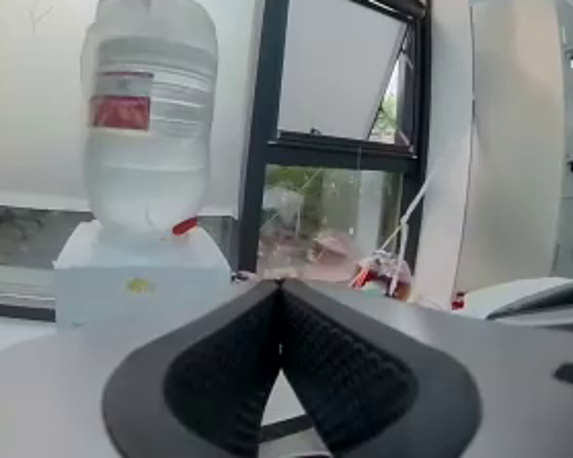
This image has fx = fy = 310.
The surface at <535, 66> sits 93.5 cm from the camera.
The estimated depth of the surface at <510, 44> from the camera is 99.5 cm.
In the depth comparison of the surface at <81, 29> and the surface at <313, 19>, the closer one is the surface at <81, 29>.
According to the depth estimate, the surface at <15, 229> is 87.6 cm from the camera.
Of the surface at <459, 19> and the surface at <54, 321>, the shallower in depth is the surface at <54, 321>.
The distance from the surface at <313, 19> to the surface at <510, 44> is 88.7 cm.
